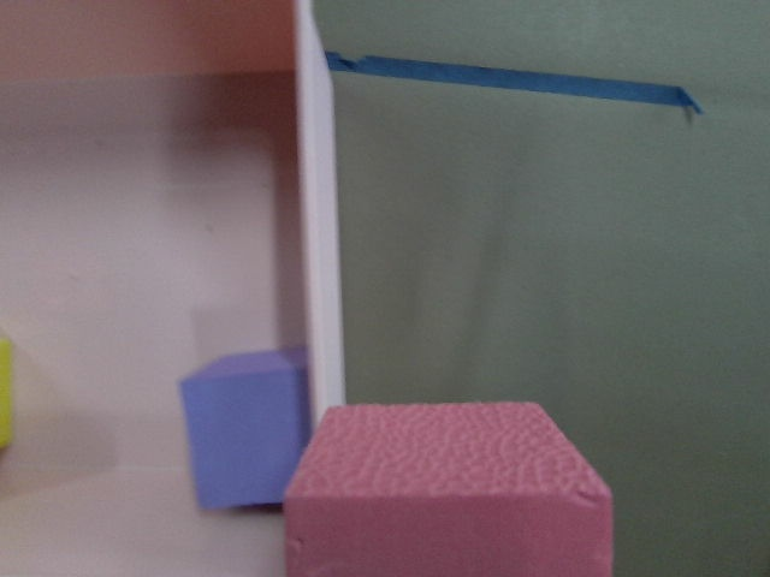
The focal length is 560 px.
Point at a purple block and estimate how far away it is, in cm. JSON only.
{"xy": [247, 411], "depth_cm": 25.5}
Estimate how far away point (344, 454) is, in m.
0.092
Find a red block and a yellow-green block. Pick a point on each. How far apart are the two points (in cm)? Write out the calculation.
Red block: at (472, 489), depth ≈ 8.0 cm
Yellow-green block: at (6, 409), depth ≈ 32.6 cm
Gap in the image plane ≈ 23.9 cm
Depth gap = 32.6 − 8.0 = 24.6 cm
Distance = √(gap in the image plane² + depth gap²) = √(23.9² + 24.6²) = 34.3 cm
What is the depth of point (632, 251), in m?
0.298
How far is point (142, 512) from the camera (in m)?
0.285
